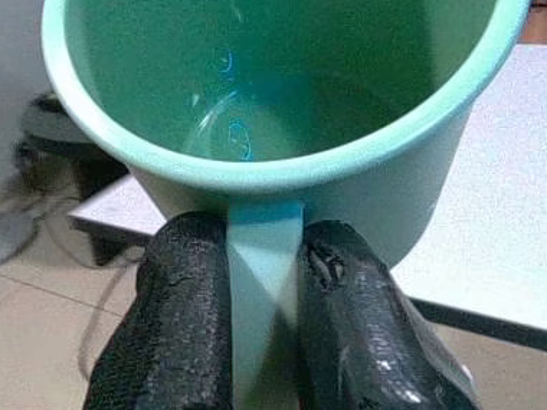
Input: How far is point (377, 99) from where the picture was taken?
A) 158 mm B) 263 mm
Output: A
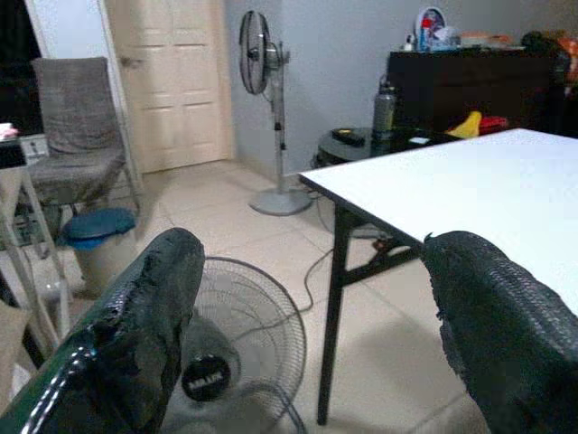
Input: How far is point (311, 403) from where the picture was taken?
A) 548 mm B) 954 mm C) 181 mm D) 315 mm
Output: B
